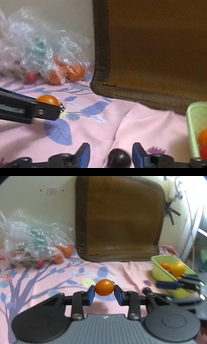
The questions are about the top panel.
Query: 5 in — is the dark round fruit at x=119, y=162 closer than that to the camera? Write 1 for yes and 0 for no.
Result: 0
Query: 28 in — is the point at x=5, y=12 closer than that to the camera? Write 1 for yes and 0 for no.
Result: 1
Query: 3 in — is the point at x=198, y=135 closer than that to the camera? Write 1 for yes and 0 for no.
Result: 0
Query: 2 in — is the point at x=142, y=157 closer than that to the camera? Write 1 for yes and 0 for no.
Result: 0
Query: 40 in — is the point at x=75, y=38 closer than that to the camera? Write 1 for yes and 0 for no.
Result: 1
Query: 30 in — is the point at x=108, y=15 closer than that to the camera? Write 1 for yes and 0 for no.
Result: 1
